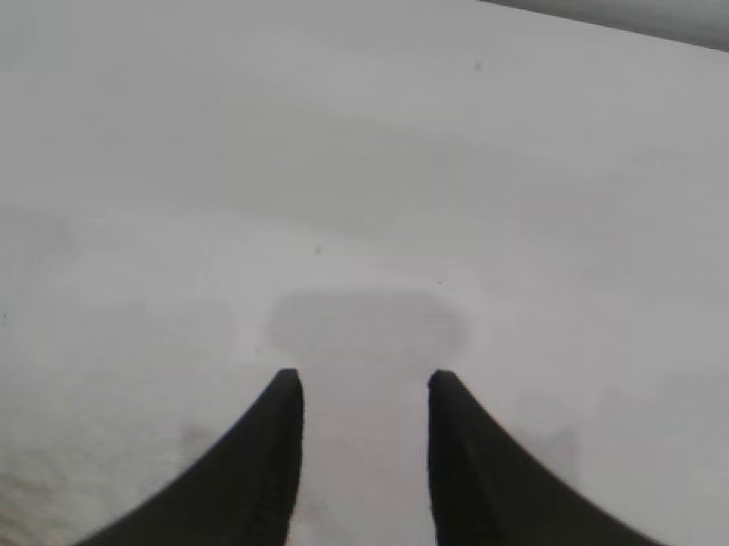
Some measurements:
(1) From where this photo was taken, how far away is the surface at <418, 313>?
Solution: 9.6 in.
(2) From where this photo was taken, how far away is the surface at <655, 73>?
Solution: 11.6 in.
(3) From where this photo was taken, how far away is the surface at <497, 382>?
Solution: 9.4 in.
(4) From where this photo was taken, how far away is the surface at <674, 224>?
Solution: 10.3 in.
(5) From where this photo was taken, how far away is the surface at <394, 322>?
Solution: 9.6 in.
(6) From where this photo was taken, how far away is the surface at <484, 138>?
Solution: 10.5 in.
